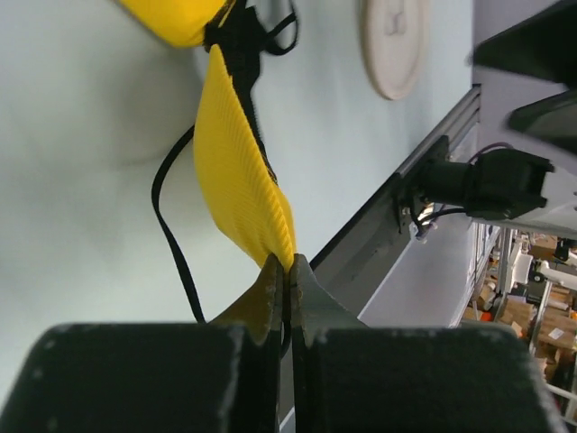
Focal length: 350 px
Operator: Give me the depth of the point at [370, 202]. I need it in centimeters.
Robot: 42.8
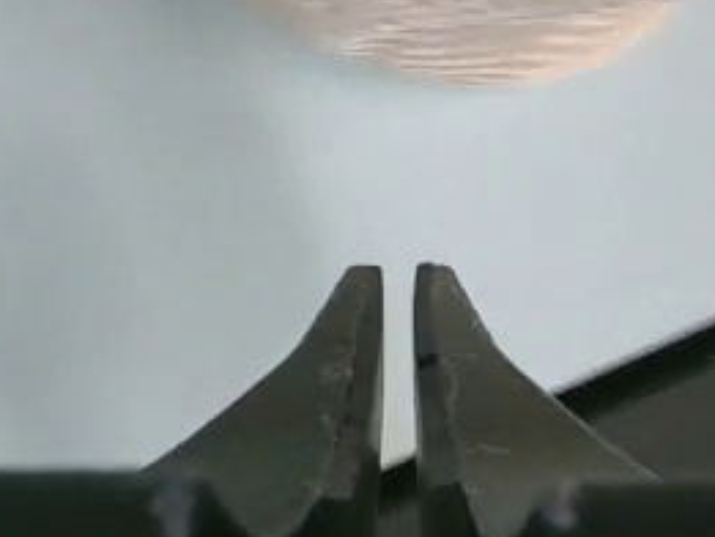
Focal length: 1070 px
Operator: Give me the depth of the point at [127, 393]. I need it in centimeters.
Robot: 26.1
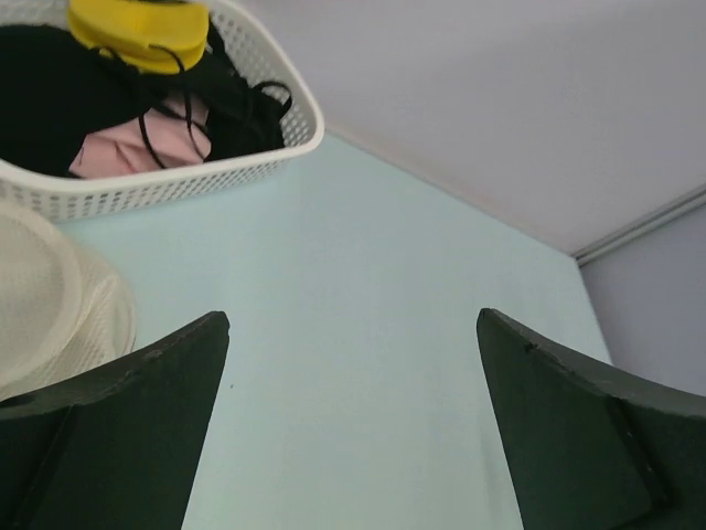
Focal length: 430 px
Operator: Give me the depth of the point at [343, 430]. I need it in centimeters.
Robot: 43.4
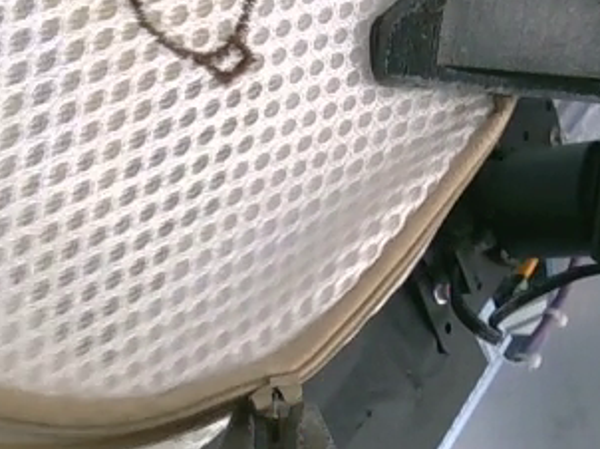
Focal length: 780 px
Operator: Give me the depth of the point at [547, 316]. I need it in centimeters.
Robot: 50.4
